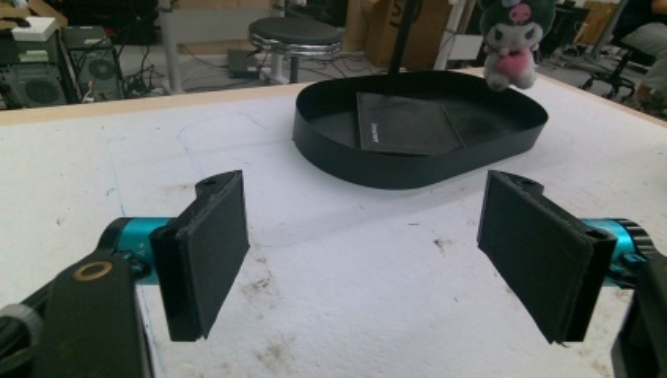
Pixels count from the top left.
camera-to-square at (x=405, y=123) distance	33.3 centimetres
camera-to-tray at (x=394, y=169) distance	25.8 centimetres
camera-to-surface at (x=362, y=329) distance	17.2 centimetres
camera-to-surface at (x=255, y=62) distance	217.8 centimetres
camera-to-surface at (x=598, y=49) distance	337.3 centimetres
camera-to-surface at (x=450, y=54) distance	216.4 centimetres
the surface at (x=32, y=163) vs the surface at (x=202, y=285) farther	the surface at (x=32, y=163)
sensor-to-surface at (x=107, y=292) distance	5.7 centimetres
